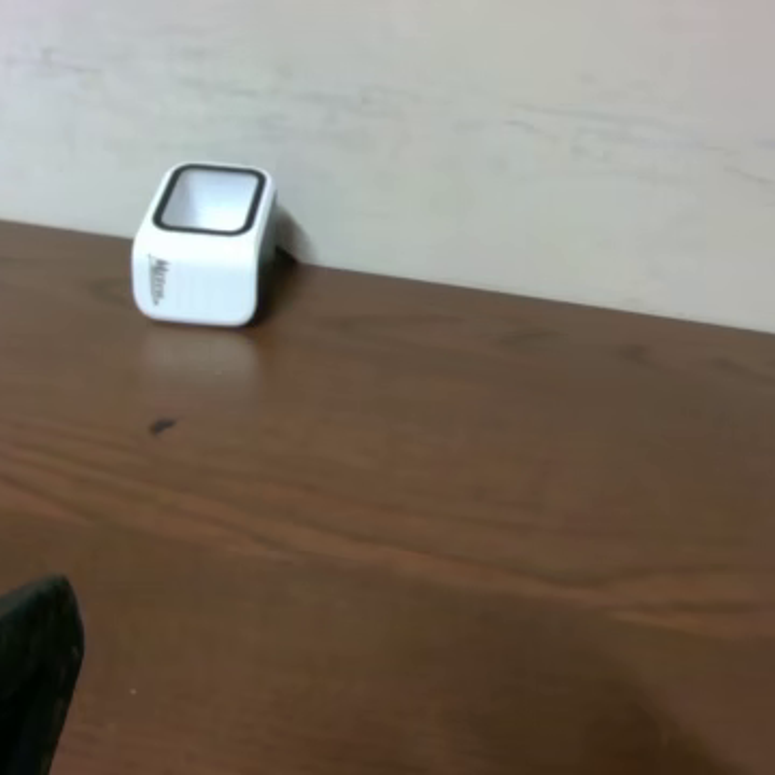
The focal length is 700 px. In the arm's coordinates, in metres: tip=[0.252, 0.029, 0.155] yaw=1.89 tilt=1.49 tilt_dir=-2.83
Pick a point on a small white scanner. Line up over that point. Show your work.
Small white scanner: at (203, 240)
Where the gripper would land: below the picture
Offset right in the picture: about -0.151 m
Offset up in the picture: about 0.404 m
Picture right, in the arm's axes = (cos(yaw), sin(yaw)) = (cos(1.89), sin(1.89)) = (-0.314, 0.949)
Picture up, in the arm's axes = (-sin(yaw), cos(yaw)) = (-0.949, -0.314)
Move = offset right * picture right + offset up * picture up = -0.151 * (-0.314, 0.949) + 0.404 * (-0.949, -0.314) = (-0.336, -0.270) m
Target = tip + move = (0.252, 0.029) + (-0.336, -0.270) = (-0.084, -0.241) m
Length of the move = sqrt((-0.336)^2 + (-0.270)^2) = 0.431 m
Already lined up (within 0.02 m)? 0.431 >= 0.02, so no
